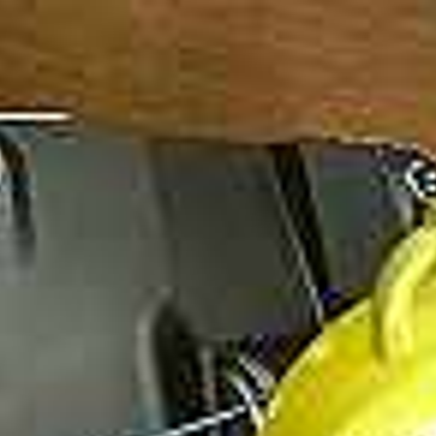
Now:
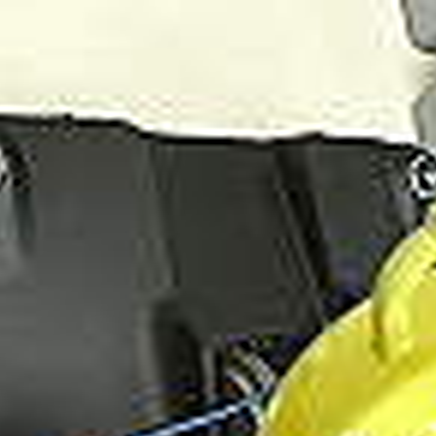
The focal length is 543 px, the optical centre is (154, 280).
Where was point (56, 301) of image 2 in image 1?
[56, 305]
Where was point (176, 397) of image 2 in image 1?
[175, 401]
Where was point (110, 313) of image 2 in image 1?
[110, 317]
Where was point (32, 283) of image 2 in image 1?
[32, 287]
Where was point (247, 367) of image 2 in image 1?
[247, 372]
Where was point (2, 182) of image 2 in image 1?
[2, 186]
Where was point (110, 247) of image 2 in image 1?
[110, 252]
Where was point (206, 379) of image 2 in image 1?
[205, 383]
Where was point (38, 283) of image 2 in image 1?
[38, 287]
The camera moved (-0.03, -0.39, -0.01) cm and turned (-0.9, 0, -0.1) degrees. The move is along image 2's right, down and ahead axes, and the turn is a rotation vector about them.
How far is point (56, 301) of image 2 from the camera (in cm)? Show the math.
Match in image 1: (56, 305)
Lens distortion: small
With the camera's turn undone = (56, 305) rotated by (0.9, 0, 0.1) degrees = (56, 296)
Shift in y = 296 − 301 = -5 px, too small to triangulate
Depth by eye ≈ 46.8 cm
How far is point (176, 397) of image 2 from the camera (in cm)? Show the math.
Match in image 1: (175, 401)
Lens distortion: small
With the camera's turn undone = (175, 401) rotated by (0.9, 0, 0.1) degrees = (175, 392)
Shift in y = 392 − 397 = -5 px, too small to triangulate
Depth by eye ≈ 46.0 cm
